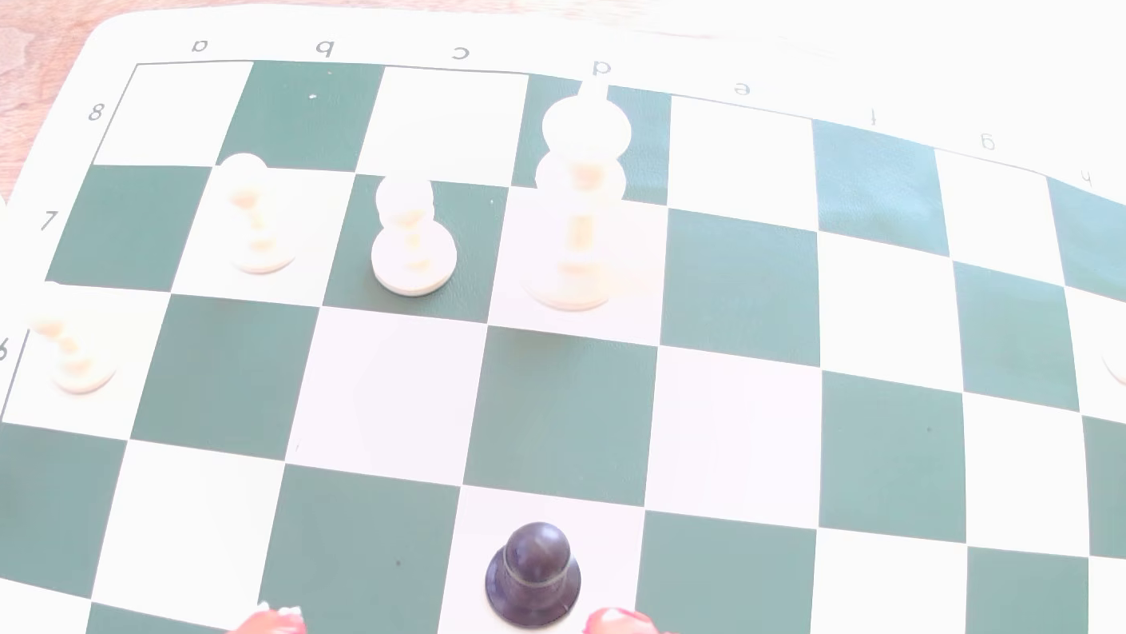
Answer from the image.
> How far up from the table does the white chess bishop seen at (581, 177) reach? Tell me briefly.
I'd say 43 mm.
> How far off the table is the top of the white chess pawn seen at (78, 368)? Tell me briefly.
Its top is 28 mm up.
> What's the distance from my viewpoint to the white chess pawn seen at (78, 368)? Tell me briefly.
Around 204 mm.
